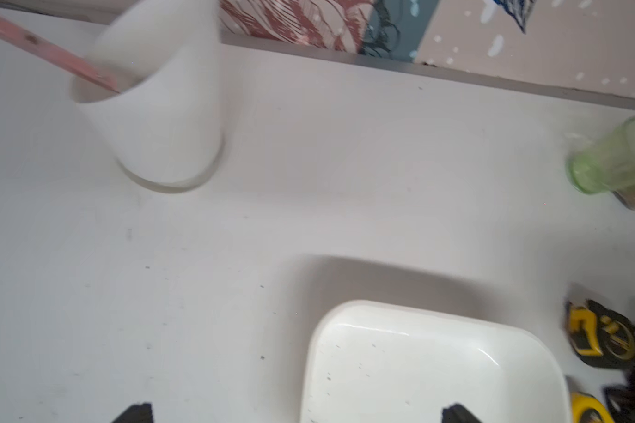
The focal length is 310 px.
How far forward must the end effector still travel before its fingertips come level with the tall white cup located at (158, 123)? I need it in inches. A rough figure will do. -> Around 7 in
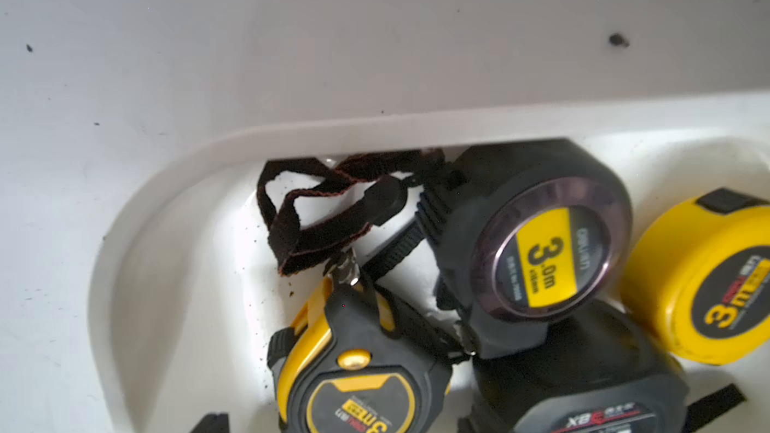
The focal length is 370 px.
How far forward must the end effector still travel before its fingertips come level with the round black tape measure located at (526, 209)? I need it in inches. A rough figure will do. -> Around 1 in
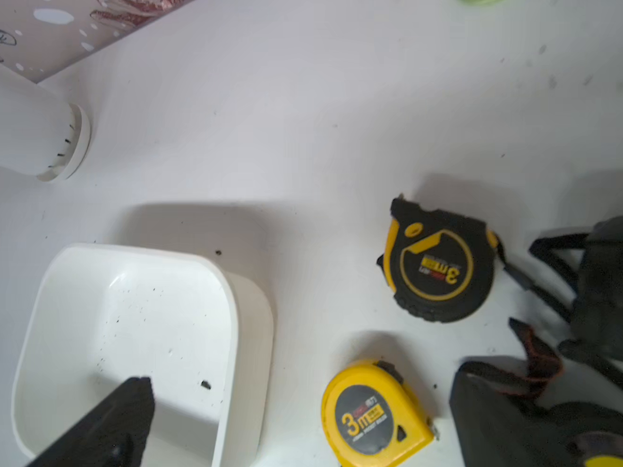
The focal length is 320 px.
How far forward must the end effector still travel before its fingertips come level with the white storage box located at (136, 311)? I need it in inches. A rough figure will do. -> Around 7 in
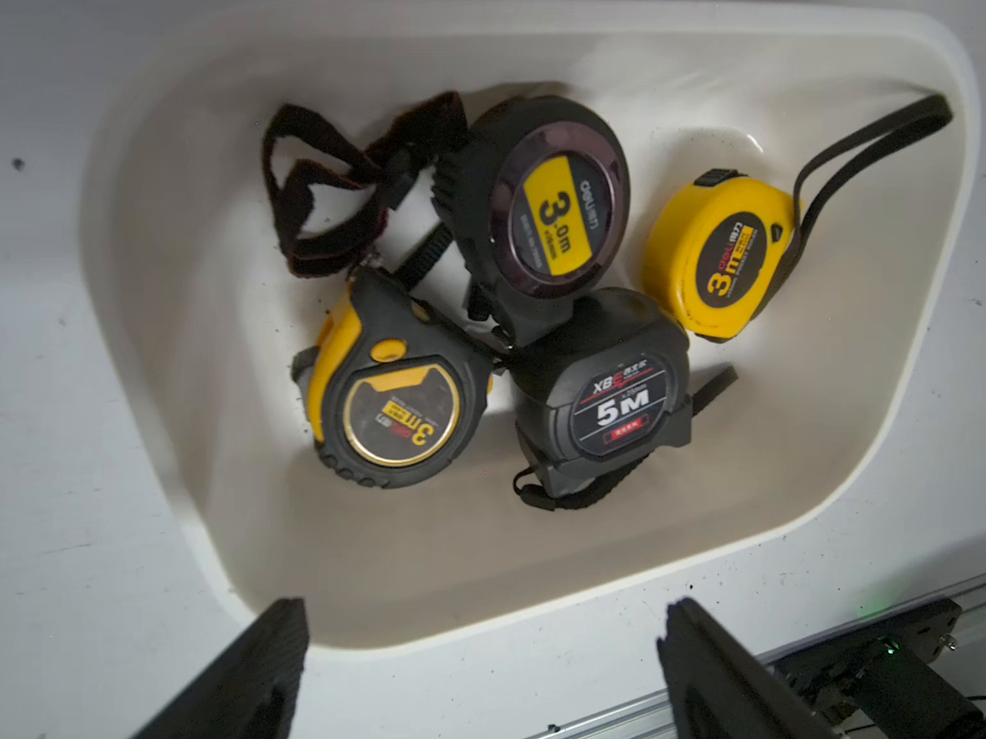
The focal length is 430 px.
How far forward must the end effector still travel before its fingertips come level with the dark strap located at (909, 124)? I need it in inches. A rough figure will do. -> Around 3 in
